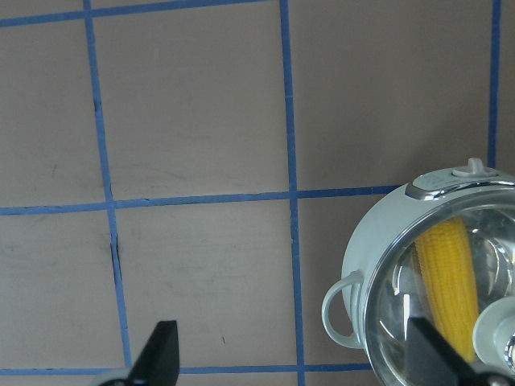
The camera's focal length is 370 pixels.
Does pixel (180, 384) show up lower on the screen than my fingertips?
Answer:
Yes.
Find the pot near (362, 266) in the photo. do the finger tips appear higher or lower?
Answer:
The finger tips are lower in the photo.
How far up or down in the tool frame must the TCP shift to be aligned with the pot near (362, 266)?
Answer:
Move 37 mm down.
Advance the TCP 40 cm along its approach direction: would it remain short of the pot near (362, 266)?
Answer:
no
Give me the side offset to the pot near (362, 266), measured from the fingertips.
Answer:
For the pot near (362, 266): 90 mm right.
